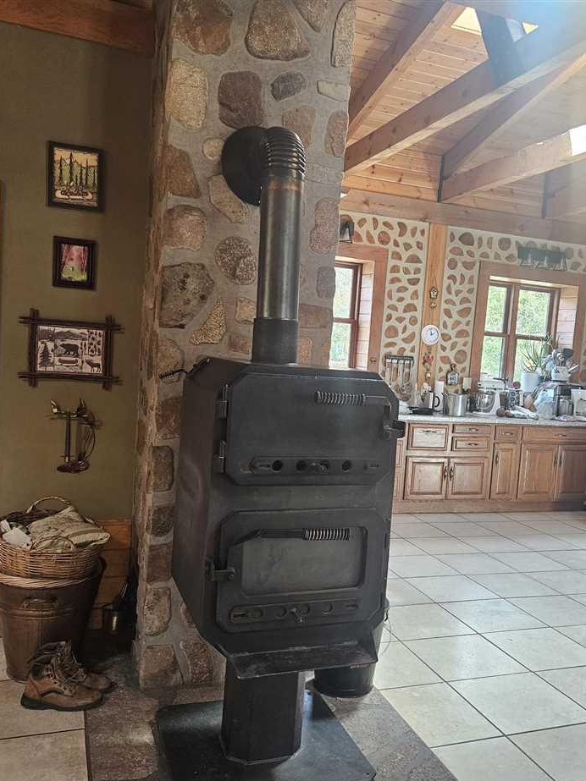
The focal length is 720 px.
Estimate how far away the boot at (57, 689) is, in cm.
278.1
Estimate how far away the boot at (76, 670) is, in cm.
289.2
